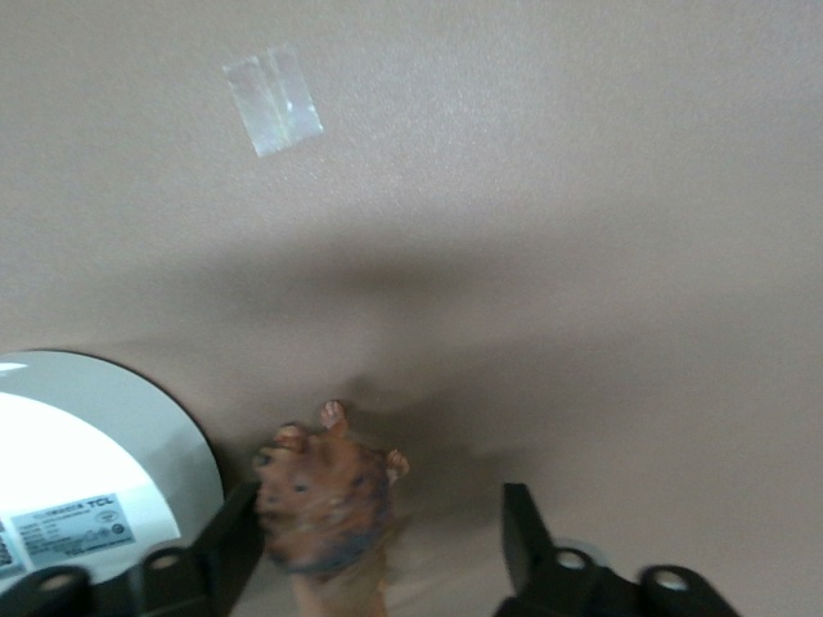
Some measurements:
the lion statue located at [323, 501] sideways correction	Left: 0.012m.
